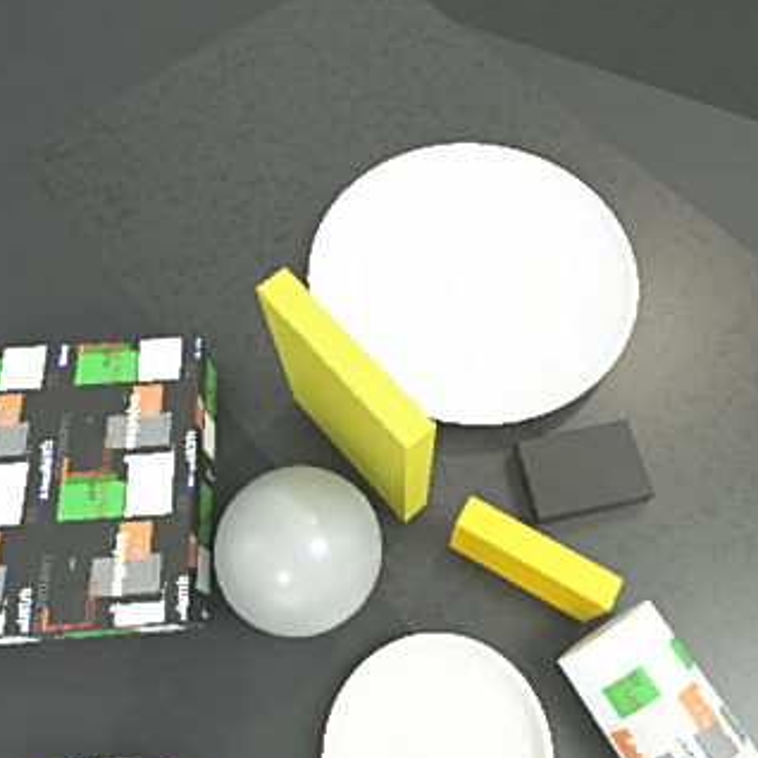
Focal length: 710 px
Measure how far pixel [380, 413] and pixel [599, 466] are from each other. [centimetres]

approximately 14 cm

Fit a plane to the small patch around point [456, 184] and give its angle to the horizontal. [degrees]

approximately 21°

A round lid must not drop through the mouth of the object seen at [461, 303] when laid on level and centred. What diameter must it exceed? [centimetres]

approximately 16 cm

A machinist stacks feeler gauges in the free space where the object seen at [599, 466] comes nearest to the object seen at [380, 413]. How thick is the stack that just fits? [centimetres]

approximately 5 cm

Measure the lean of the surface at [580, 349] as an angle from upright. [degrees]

approximately 67°

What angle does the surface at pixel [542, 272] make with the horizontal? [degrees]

approximately 0°

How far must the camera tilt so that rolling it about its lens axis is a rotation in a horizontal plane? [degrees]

approximately 24°

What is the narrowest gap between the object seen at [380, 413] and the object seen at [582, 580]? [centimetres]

approximately 2 cm

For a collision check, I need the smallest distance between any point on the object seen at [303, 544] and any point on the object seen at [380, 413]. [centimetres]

approximately 1 cm

